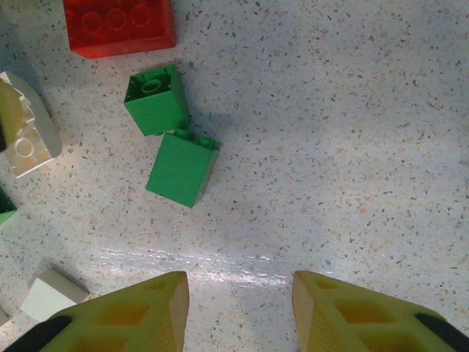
Q: Please report the distance between the lens and the red lego near (121, 26). Measure in mm.
A: It's about 177mm away.
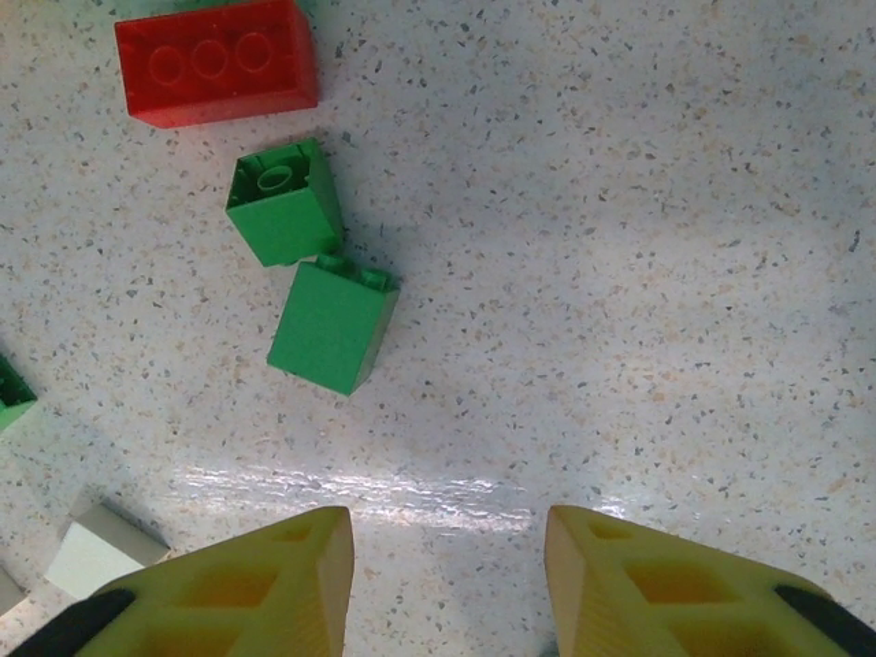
Q: Please report the distance between the lens and the loose red brick near (216, 62). Measure in mm.
A: It's about 184mm away.
